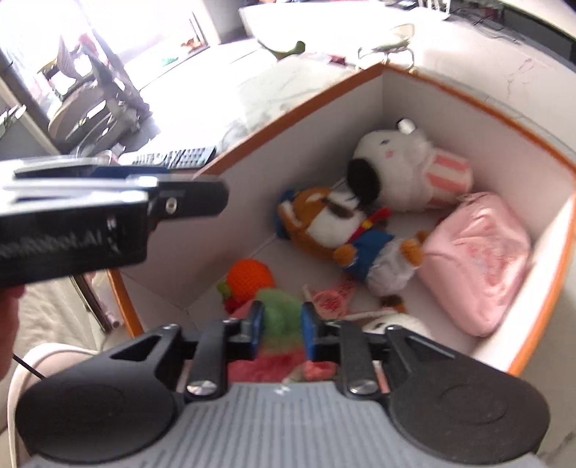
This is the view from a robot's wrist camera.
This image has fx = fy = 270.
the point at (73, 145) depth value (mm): 1482
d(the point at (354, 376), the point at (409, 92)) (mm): 253
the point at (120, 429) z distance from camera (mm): 35
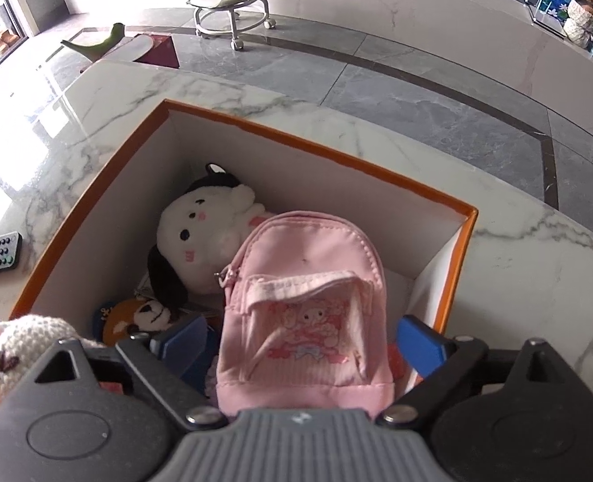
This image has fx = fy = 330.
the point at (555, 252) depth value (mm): 277
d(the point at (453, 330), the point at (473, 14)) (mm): 1168
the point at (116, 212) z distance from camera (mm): 204
